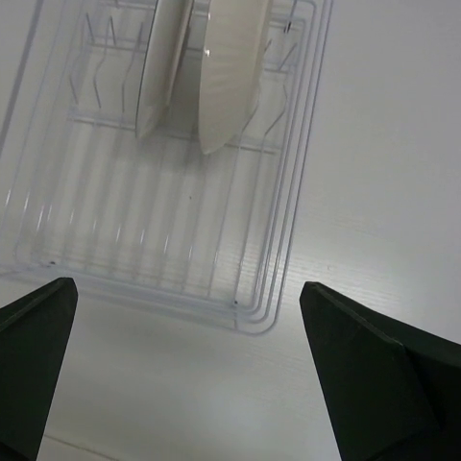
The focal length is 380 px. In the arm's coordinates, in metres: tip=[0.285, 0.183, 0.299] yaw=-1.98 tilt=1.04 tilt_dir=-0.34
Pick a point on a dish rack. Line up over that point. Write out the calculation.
Dish rack: at (162, 228)
Where the gripper would land: (218, 299)
Error right in the picture ≈ -0.067 m
Error up in the picture ≈ 0.087 m
Picture right, in the arm's axes = (cos(yaw), sin(yaw)) = (cos(-1.98), sin(-1.98)) = (-0.398, -0.917)
Picture up, in the arm's axes = (-sin(yaw), cos(yaw)) = (0.917, -0.398)
Move = error right · picture right + error up · picture up = -0.067 · (-0.398, -0.917) + 0.087 · (0.917, -0.398) = (0.106, 0.027) m
Target = tip + move = (0.285, 0.183) + (0.106, 0.027) = (0.391, 0.210) m
Length of the move = √(0.106² + 0.027²) = 0.109 m
Already lined up (within 0.02 m)? 0.109 ≥ 0.02, so no
